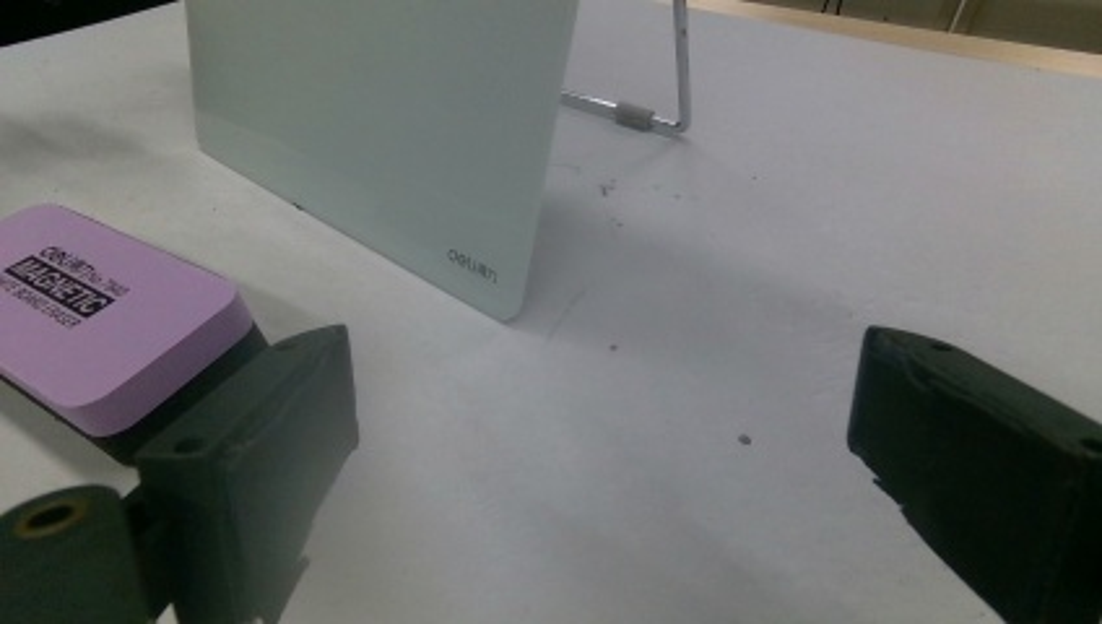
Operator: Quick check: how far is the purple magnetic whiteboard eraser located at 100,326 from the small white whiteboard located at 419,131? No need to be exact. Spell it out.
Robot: Four inches.
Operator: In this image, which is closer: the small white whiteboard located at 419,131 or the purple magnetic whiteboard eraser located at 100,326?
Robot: The purple magnetic whiteboard eraser.
